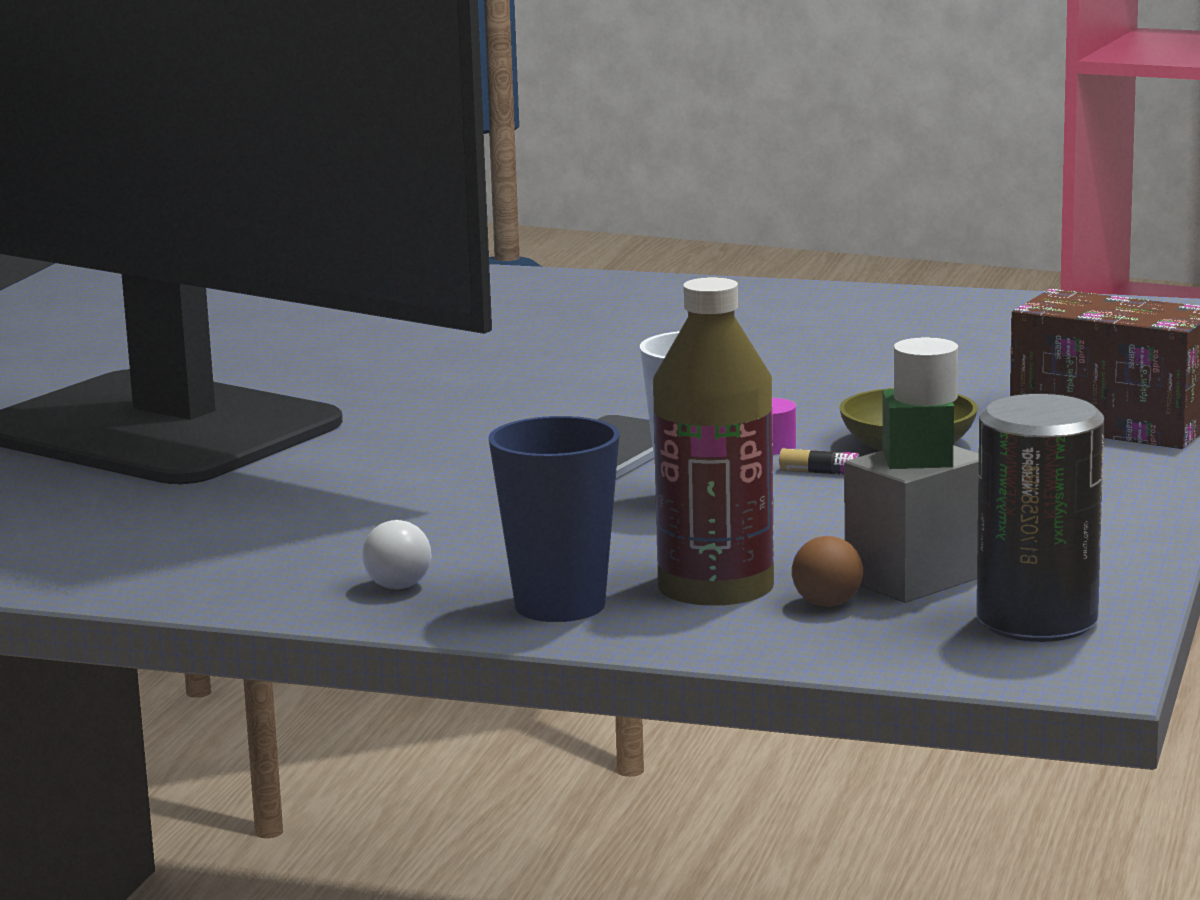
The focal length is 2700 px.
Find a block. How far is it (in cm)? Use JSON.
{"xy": [912, 524], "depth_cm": 150.3}
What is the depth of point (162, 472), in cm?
175.4
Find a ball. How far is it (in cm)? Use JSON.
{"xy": [396, 554], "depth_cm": 153.7}
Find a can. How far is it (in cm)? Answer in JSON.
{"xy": [1039, 516], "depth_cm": 142.9}
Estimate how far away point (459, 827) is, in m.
2.678
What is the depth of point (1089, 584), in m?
1.452
